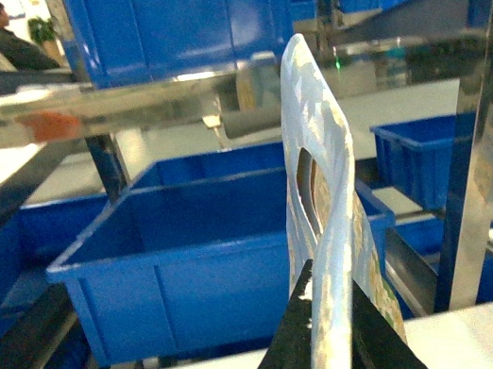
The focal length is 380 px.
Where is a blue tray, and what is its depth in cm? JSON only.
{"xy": [155, 15], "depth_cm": 55.9}
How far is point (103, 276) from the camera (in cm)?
49.8
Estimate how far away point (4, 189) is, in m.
0.655
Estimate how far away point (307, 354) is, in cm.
6.7
